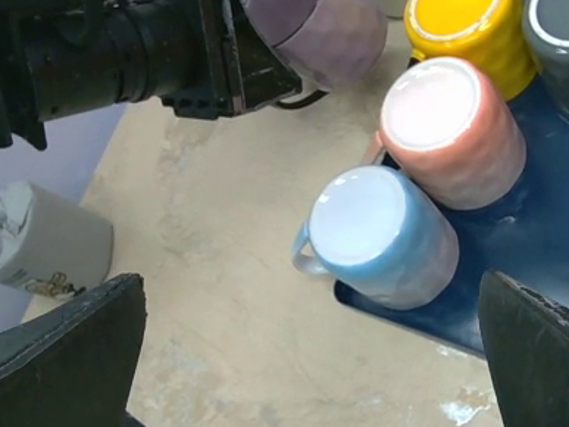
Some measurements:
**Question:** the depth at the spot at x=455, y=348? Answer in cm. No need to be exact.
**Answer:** 41

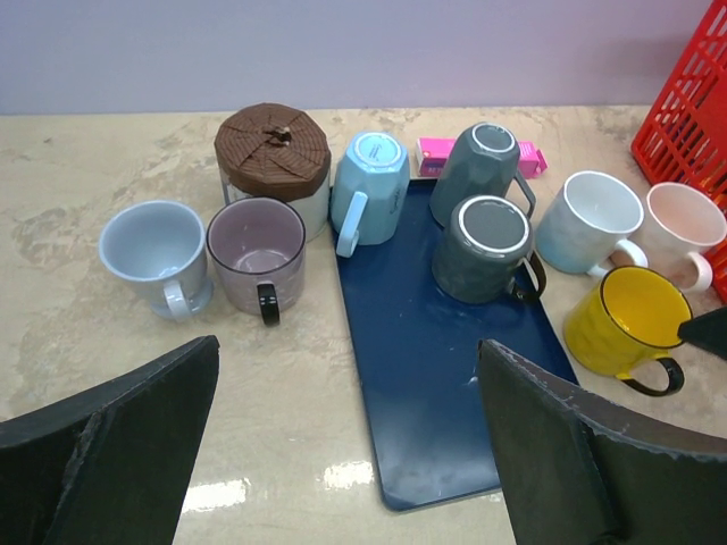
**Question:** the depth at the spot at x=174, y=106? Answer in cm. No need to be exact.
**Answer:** 59

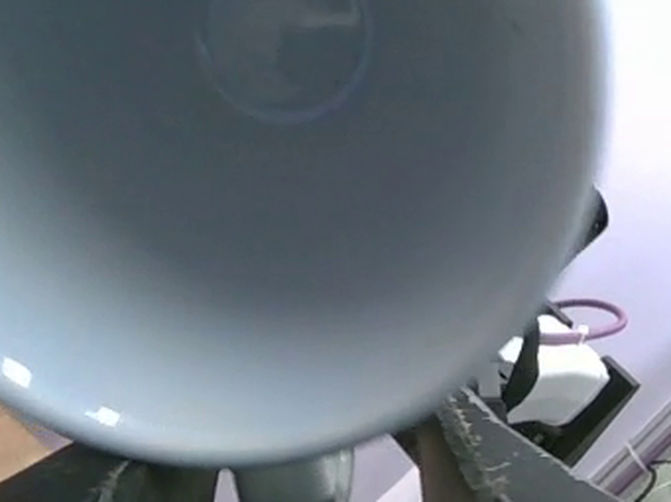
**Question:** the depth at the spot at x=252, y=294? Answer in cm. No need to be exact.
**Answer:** 10

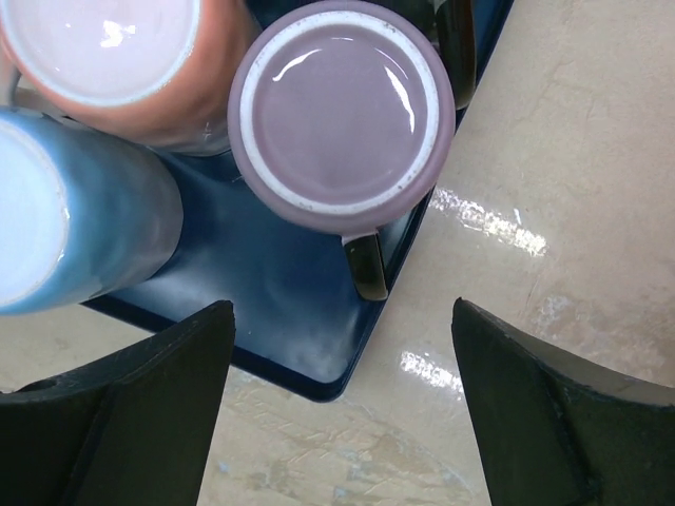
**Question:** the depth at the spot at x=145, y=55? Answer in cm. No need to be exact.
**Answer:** 14

